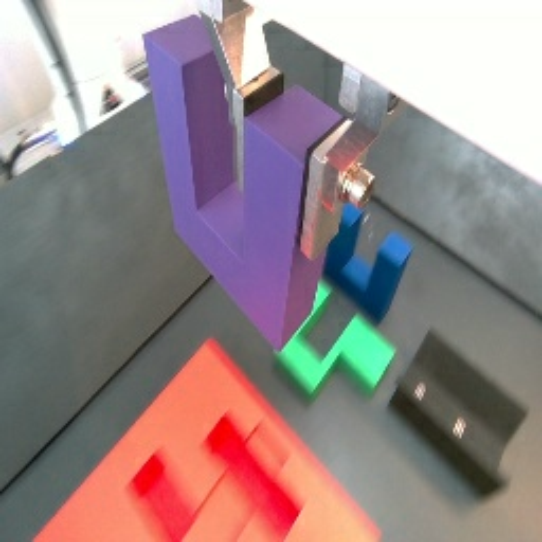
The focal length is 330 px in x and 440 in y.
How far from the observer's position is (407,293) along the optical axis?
0.490 meters

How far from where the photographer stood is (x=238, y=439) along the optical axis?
34.7 centimetres

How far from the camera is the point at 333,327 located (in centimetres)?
46.4

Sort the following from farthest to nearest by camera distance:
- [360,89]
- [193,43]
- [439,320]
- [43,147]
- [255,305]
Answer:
[43,147] > [439,320] > [255,305] > [193,43] > [360,89]

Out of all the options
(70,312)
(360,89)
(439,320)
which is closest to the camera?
(360,89)

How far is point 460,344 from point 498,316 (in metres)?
0.076

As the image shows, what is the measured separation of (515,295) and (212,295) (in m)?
0.442

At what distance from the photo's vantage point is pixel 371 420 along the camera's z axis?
0.401 meters

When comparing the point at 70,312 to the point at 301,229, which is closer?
the point at 301,229

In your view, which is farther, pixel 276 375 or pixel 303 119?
pixel 276 375

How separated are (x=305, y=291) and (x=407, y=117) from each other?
0.471 meters

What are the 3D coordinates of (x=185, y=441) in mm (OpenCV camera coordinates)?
(-81, 128, 336)

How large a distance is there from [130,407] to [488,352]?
1.547 feet

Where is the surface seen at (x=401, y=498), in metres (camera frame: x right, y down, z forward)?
(0.149, 0.185, 0.359)

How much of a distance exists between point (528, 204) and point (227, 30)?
0.524 metres

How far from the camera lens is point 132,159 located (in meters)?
0.433

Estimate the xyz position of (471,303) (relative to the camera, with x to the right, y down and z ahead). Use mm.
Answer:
(302, 33, 481)

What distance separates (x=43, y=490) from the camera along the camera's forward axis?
365mm

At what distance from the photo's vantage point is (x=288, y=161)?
12.7 cm

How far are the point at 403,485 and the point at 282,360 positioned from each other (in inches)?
6.73

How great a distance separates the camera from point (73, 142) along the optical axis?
39.0cm

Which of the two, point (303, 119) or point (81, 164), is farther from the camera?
point (81, 164)

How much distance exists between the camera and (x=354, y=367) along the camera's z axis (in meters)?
0.406
